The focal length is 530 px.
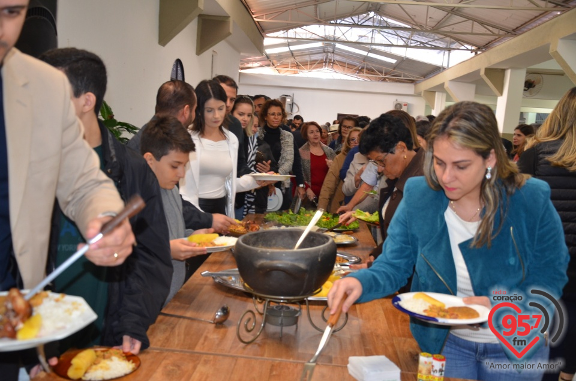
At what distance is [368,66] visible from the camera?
19094 mm

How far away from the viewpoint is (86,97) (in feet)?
5.29

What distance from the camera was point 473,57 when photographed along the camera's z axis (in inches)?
493

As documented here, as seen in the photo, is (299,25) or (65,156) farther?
(299,25)

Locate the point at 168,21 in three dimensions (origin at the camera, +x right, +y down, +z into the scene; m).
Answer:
(-1.38, -1.95, 6.18)

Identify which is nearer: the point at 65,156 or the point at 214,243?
the point at 65,156

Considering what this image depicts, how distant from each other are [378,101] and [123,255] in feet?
64.5

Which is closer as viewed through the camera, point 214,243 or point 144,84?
point 214,243

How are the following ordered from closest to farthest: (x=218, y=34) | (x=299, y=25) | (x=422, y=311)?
(x=422, y=311) < (x=218, y=34) < (x=299, y=25)

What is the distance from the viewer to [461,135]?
159 centimetres

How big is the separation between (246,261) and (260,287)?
76 mm

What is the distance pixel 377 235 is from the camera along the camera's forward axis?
12.3 feet

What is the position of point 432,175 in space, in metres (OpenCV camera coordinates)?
(0.48, -0.05, 1.76)

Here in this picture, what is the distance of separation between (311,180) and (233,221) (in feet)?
10.3

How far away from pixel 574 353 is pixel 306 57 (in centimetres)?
1641

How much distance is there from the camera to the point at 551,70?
13.8m

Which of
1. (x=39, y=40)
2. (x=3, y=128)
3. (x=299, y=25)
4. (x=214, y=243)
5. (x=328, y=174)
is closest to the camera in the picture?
(x=3, y=128)

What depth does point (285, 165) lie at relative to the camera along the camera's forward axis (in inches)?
203

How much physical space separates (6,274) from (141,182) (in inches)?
22.7

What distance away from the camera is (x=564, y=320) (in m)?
2.01

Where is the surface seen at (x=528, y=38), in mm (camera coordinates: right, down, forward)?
(4198, -2656, 9305)

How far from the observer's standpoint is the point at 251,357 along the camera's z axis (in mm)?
1506

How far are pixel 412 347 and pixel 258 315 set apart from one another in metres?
0.53
